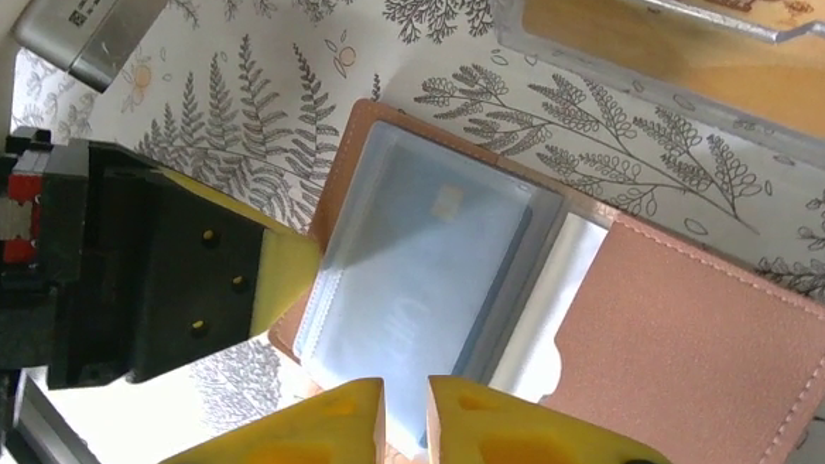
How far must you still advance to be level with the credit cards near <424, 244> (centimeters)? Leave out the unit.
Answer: 8.6
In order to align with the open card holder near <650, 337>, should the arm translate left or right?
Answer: right
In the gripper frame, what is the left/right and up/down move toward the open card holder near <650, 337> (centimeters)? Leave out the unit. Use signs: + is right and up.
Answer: [6.6, -2.5]
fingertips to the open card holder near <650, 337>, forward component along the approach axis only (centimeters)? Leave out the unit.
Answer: 4.6
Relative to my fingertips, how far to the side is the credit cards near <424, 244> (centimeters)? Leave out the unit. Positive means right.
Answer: 0.8
